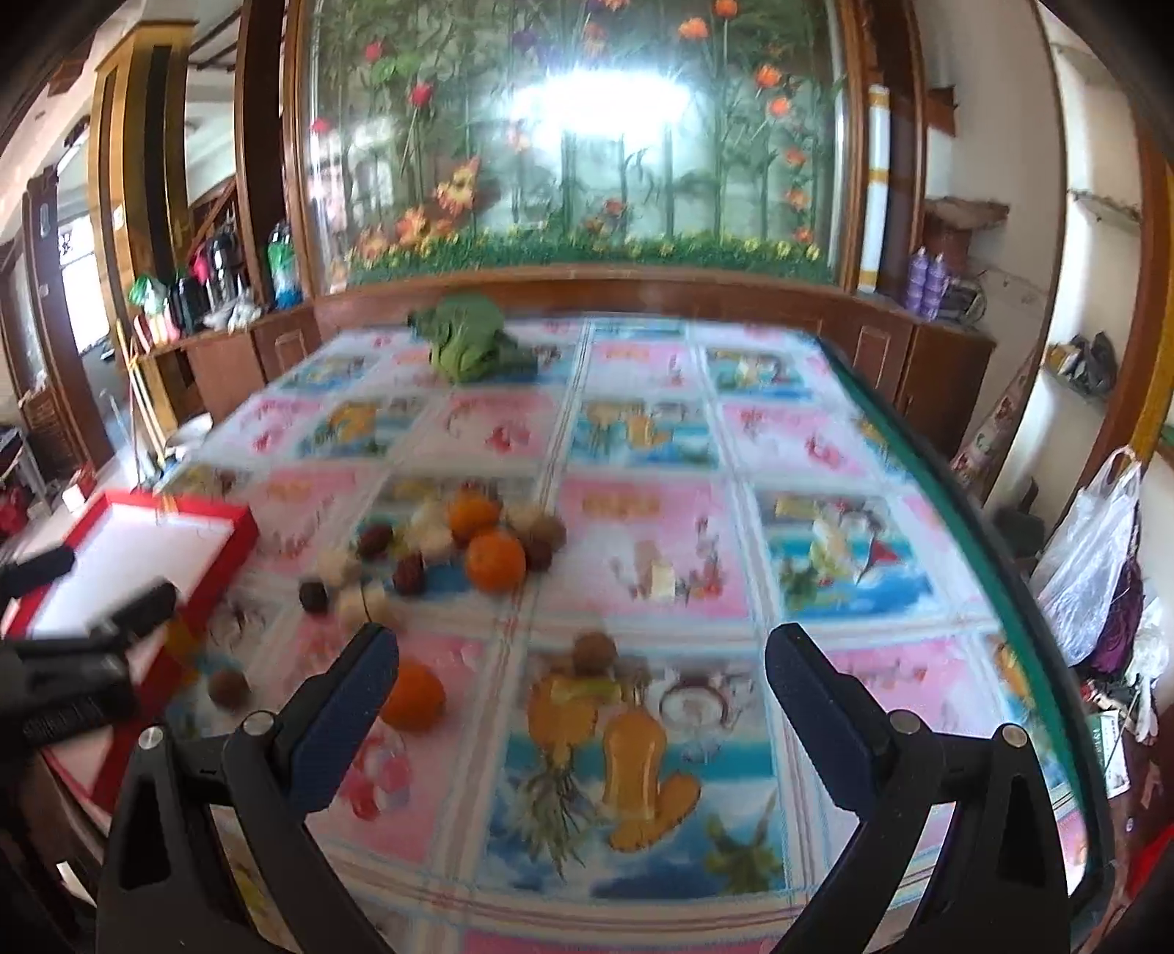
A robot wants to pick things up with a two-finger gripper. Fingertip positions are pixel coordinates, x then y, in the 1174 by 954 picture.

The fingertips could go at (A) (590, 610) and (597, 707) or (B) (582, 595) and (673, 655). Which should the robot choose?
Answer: A

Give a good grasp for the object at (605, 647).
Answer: [[594, 685], [594, 628]]

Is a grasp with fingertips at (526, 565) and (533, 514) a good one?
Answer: No

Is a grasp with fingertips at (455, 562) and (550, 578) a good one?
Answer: Yes

